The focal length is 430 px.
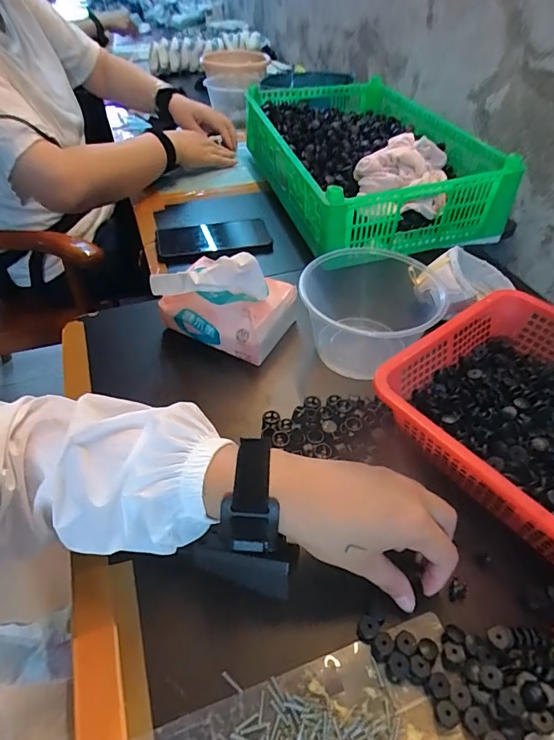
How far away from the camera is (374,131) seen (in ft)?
2.428

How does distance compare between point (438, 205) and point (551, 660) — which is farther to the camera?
point (438, 205)

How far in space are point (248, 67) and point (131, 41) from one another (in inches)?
18.28

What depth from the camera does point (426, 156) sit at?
2.062ft

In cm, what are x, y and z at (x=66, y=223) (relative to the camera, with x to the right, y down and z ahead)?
(-42.3, -29.5, 86.4)

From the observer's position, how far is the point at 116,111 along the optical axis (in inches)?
38.16

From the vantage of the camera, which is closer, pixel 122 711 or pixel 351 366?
pixel 122 711

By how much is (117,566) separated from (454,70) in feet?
3.051

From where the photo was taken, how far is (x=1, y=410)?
11.67 inches

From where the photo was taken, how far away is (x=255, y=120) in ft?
2.672

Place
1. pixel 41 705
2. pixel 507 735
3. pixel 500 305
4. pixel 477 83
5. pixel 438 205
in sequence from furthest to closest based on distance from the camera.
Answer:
pixel 477 83 → pixel 438 205 → pixel 500 305 → pixel 41 705 → pixel 507 735

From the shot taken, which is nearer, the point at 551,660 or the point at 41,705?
the point at 551,660

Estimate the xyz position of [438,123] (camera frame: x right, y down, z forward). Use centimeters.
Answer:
(27.0, -41.3, 72.1)

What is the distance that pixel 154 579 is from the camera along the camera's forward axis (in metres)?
0.330

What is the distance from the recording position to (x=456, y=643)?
287mm

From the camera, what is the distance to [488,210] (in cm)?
61.1

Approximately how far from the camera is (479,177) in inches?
22.51

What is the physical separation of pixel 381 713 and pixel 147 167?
744 millimetres

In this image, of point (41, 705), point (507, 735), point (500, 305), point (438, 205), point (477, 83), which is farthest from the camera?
point (477, 83)

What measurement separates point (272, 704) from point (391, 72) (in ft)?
3.477

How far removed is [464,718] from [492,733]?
1.6 centimetres

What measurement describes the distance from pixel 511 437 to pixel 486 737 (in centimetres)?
20.3

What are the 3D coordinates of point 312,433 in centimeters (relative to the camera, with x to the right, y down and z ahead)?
(3.3, 6.0, 40.7)
